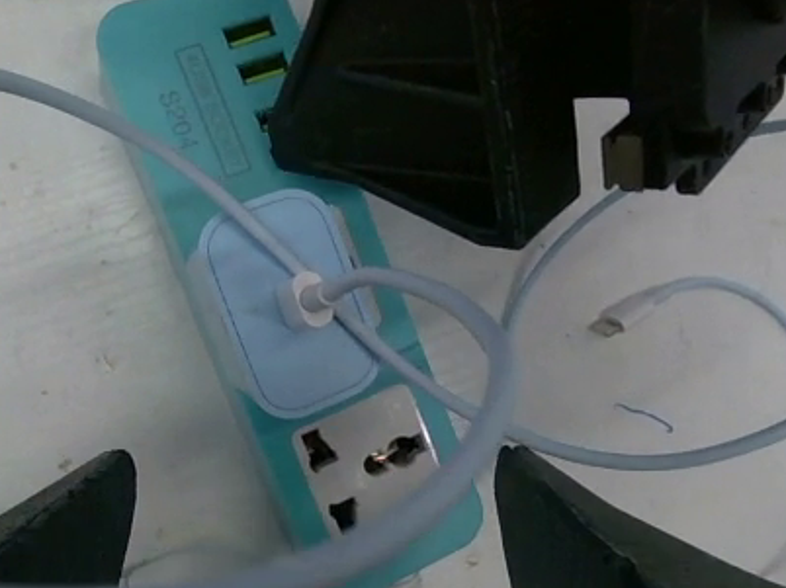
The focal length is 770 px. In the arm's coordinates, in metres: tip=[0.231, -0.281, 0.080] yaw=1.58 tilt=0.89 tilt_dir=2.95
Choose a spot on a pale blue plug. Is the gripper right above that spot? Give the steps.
Pale blue plug: at (294, 327)
Where the gripper would land: (285, 441)
Gap right in the image ≈ 0.001 m
Gap up in the image ≈ 0.028 m
Image right, in the arm's axes = (cos(yaw), sin(yaw)) = (cos(1.58), sin(1.58)) = (-0.009, 1.000)
Image up, in the arm's axes = (-sin(yaw), cos(yaw)) = (-1.000, -0.009)
Move = gap right * image right + gap up * image up = 0.001 * (-0.009, 1.000) + 0.028 * (-1.000, -0.009) = (-0.028, 0.001) m
Goal = tip + move = (0.231, -0.281) + (-0.028, 0.001) = (0.203, -0.280) m
Distance to move = sqrt((-0.028)^2 + 0.001^2) = 0.028 m
Lined up (within 0.02 m)? 0.028 >= 0.02, so no
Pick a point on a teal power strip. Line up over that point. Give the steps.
Teal power strip: at (446, 532)
Where the gripper would land: (285, 441)
Gap right in the image ≈ 0.044 m
Gap up in the image ≈ -0.025 m
Image right, in the arm's axes = (cos(yaw), sin(yaw)) = (cos(1.58), sin(1.58)) = (-0.009, 1.000)
Image up, in the arm's axes = (-sin(yaw), cos(yaw)) = (-1.000, -0.009)
Move = gap right * image right + gap up * image up = 0.044 * (-0.009, 1.000) + (-0.025) * (-1.000, -0.009) = (0.025, 0.044) m
Goal = tip + move = (0.231, -0.281) + (0.025, 0.044) = (0.256, -0.237) m
Distance to move = sqrt(0.025^2 + 0.044^2) = 0.051 m
Lined up before moving (within 0.02 m)? 0.051 >= 0.02, so no
